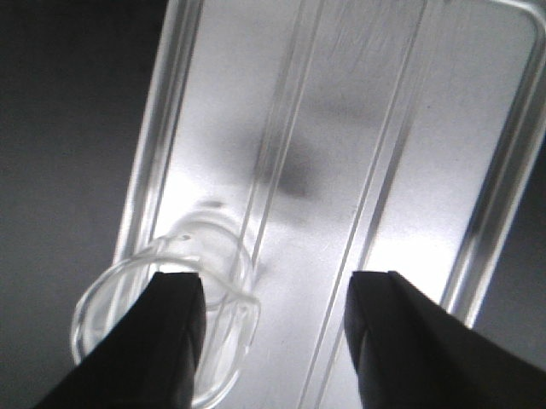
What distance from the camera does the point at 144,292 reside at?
0.10 metres

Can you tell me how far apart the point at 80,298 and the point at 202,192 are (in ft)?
0.24

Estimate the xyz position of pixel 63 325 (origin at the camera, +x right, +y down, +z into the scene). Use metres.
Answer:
(-0.095, 0.061, 0.193)

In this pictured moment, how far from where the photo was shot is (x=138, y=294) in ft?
0.62

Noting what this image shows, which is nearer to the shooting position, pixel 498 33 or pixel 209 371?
pixel 498 33

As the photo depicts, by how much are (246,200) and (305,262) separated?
39 mm

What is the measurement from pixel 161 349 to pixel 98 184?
0.12m

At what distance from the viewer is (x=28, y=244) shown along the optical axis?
18.7 cm

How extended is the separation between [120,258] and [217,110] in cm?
7.7

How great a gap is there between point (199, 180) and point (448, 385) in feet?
0.43

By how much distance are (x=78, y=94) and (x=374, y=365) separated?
15.7 centimetres

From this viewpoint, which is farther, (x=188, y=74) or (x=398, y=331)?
(x=188, y=74)

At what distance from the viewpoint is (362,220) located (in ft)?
0.60

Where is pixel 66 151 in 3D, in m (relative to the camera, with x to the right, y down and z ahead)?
(-0.088, -0.017, 0.180)

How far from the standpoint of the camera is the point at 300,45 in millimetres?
171

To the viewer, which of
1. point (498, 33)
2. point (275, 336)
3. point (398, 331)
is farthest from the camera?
point (275, 336)

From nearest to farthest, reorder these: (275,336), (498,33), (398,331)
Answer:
(398,331) < (498,33) < (275,336)

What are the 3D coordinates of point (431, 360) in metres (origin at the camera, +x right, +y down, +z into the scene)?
(0.029, 0.031, 0.078)

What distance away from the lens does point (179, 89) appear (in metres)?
0.17

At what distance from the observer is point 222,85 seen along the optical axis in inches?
6.79

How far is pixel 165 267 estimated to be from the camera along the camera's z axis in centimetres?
18.5

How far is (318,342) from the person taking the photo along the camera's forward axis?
0.644 feet

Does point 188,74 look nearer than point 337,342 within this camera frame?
Yes
